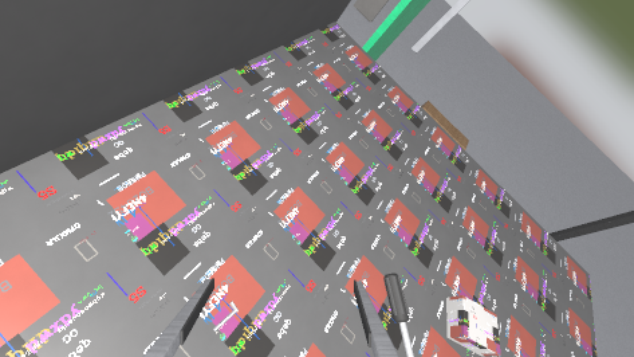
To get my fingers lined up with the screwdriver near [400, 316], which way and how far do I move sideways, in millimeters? 144 to the right
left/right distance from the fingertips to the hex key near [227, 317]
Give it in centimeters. 8.4 to the left
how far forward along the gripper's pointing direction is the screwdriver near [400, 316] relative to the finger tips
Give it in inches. 11.9
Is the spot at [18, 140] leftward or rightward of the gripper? left
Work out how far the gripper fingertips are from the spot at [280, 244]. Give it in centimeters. 32.0
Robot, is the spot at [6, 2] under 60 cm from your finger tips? yes
